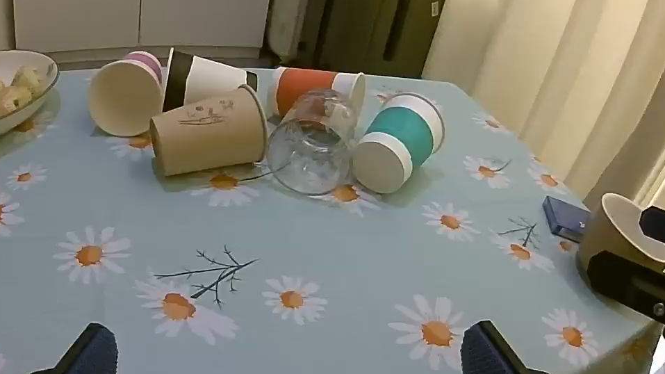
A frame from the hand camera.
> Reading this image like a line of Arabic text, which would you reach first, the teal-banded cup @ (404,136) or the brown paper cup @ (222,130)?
the teal-banded cup
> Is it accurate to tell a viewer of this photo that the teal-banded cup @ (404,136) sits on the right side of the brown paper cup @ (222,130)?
yes
